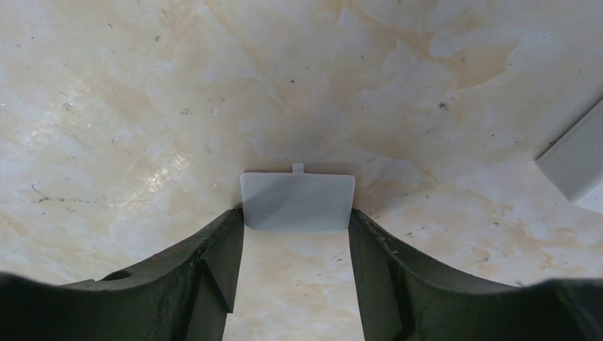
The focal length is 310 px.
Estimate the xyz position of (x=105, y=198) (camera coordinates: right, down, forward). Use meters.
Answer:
(-0.094, 0.012, 0.146)

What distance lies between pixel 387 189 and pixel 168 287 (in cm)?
10.1

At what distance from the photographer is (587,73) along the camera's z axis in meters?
0.103

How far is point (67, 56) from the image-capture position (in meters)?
0.103

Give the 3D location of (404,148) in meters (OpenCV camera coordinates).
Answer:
(0.042, -0.010, 0.124)

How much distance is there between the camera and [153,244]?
168 mm

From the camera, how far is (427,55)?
0.330 ft

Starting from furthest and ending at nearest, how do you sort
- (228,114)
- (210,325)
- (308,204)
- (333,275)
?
(333,275) → (308,204) → (228,114) → (210,325)

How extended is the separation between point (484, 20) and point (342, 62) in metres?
0.045

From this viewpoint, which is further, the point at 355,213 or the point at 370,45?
the point at 355,213

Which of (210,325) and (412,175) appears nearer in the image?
(210,325)

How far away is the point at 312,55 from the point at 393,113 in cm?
3.7

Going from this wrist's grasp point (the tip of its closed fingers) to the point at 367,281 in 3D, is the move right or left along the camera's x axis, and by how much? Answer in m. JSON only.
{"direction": "right", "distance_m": 0.026}

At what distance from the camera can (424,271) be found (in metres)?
0.077

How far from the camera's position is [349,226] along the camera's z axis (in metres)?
0.146

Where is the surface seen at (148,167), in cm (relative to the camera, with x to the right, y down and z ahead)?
(-6.7, -0.2, 13.3)

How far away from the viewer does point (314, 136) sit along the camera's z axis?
0.121 metres

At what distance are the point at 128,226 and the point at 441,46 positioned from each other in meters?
0.163

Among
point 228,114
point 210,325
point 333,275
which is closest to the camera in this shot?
point 210,325

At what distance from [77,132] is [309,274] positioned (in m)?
0.137

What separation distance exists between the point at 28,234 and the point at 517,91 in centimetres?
23.9

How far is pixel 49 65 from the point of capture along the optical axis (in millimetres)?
105

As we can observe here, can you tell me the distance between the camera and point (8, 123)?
0.394ft

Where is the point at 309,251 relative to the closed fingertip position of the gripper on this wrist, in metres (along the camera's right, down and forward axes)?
(0.008, 0.023, 0.020)

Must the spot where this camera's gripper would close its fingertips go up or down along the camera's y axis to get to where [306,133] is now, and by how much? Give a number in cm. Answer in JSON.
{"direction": "up", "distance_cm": 3.6}

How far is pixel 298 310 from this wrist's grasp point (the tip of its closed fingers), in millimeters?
99
